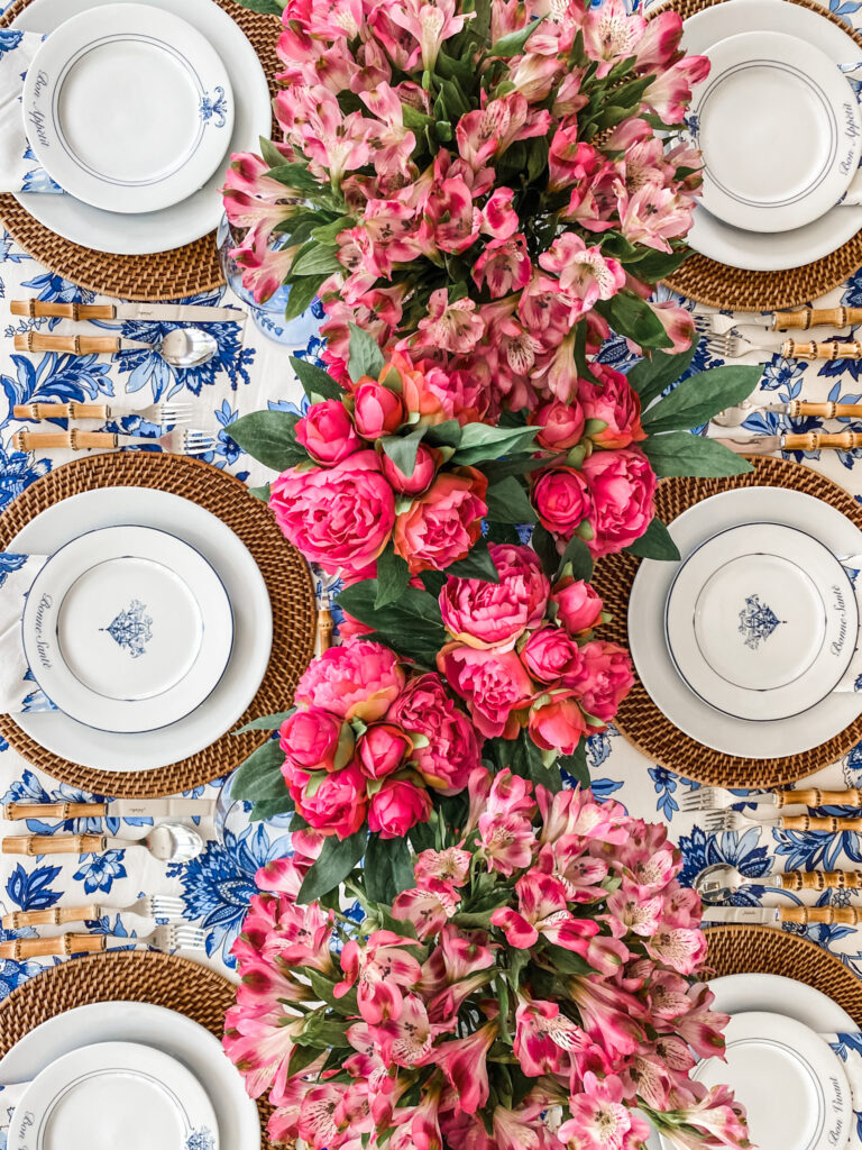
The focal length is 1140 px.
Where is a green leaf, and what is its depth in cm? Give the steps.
Pixel: (702, 398)
Opposite edges: (643, 427), (762, 368)
Apparent span = sqrt((762 - 643)^2 + (427 - 368)^2) = 133 px
True span ≈ 9.5 cm
Depth = focal length * true span / apparent span = 1140 * 9.5 / 133 = 81.4 cm
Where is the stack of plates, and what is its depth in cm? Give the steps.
Pixel: (139, 628)
Opposite edges: (135, 487), (144, 768)
Apparent span = sqrt((144 - 135)^2 + (768 - 487)^2) = 281 px
True span ≈ 28.9 cm
Depth = focal length * true span / apparent span = 1140 * 28.9 / 281 = 117.2 cm
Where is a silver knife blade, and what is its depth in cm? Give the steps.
Pixel: (177, 312)
Opposite edges: (113, 310), (245, 315)
Apparent span = sqrt((245 - 113)^2 + (315 - 310)^2) = 132 px
True span ≈ 13.7 cm
Depth = focal length * true span / apparent span = 1140 * 13.7 / 132 = 118.3 cm
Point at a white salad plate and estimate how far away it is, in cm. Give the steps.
Pixel: (128, 628)
Opposite edges: (21, 621), (231, 637)
Apparent span = sqrt((231 - 21)^2 + (637 - 621)^2) = 211 px
True span ≈ 21.6 cm
Depth = focal length * true span / apparent span = 1140 * 21.6 / 211 = 116.7 cm
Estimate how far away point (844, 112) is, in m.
1.170
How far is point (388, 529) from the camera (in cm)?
70.3
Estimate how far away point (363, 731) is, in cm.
74.6
